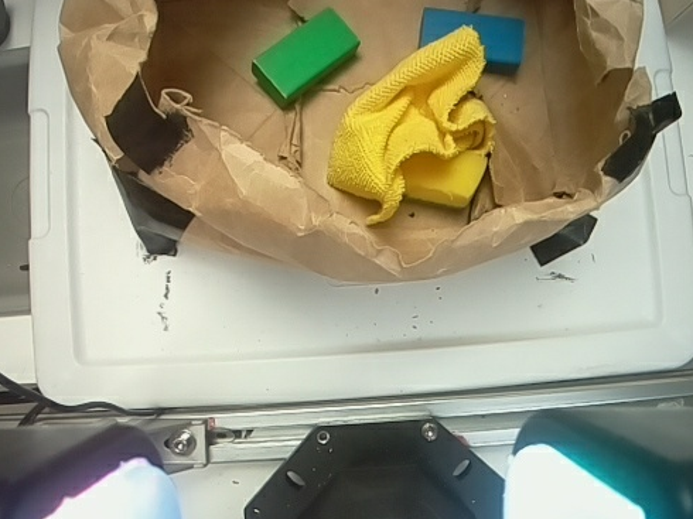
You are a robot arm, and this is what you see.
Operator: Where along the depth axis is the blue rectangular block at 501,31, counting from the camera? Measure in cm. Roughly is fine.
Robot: 27 cm
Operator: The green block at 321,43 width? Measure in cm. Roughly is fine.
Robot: 3 cm
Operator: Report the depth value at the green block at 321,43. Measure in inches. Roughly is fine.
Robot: 11 in
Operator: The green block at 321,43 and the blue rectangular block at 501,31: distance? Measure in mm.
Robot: 107 mm
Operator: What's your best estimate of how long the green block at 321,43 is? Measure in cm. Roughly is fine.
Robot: 6 cm
